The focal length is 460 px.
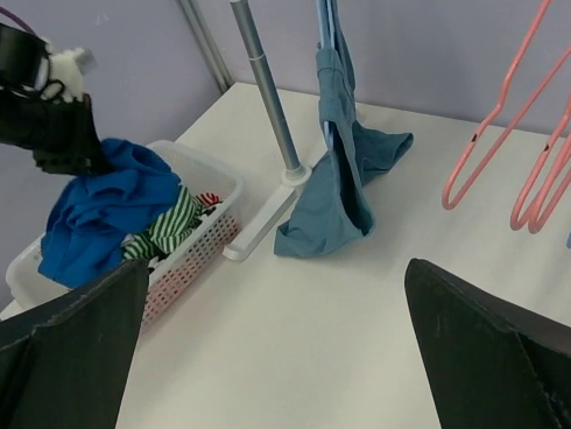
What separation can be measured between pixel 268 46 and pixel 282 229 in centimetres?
43.6

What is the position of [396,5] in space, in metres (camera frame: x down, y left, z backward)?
(-0.321, -0.170, -0.693)

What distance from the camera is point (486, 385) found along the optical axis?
0.093 meters

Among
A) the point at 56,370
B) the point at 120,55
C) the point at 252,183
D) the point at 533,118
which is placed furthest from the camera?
the point at 120,55

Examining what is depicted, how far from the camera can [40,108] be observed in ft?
1.642

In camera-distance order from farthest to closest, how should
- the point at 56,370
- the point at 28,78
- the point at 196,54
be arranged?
the point at 196,54 > the point at 28,78 > the point at 56,370

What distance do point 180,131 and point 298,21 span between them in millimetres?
391

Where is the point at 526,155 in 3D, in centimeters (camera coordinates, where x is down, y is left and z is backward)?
(-8.9, -36.6, -69.2)

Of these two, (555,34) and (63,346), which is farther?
(555,34)

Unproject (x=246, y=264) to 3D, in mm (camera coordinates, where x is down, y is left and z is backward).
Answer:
(77, 61, -715)

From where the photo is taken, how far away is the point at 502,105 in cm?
71.8

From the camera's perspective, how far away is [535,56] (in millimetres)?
630

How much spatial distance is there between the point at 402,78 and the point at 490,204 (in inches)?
11.02

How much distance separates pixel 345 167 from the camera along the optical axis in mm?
462

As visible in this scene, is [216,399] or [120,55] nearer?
[216,399]

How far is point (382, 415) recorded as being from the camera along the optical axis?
1.686 ft

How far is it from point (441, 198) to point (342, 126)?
1.169 feet

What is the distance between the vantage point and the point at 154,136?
1.016m

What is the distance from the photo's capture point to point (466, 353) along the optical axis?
10.3 cm

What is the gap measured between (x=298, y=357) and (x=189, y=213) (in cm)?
25.6

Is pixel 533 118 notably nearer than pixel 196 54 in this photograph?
Yes

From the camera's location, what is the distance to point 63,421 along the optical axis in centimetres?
9.2

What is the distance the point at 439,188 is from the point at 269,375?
0.375m
